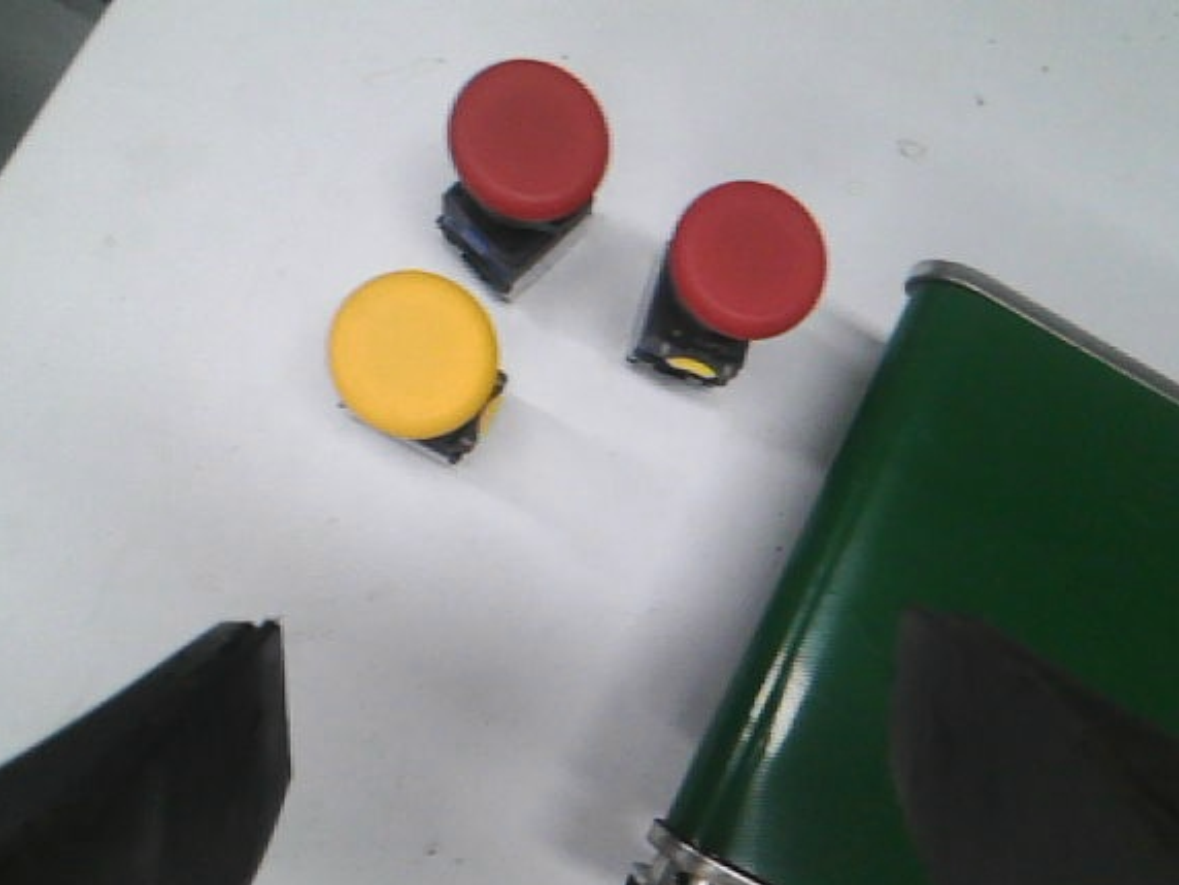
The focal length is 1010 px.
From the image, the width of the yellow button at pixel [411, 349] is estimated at 3.8 cm.
